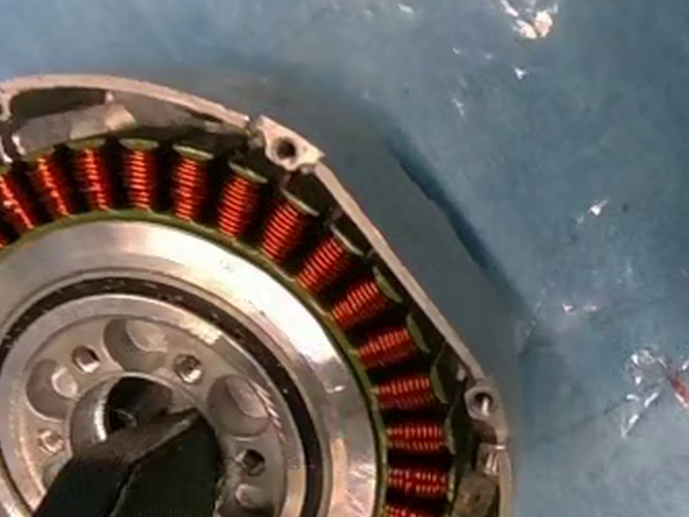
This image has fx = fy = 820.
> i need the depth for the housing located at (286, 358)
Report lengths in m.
0.099 m
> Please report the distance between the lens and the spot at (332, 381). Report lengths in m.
0.098 m
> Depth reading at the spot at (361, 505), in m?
0.103 m
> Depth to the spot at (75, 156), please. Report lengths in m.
0.100 m
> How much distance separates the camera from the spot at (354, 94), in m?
0.115 m
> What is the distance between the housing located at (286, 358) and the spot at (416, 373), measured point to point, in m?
0.016 m
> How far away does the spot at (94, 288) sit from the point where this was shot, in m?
0.102 m
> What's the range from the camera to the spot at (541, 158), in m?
0.112 m
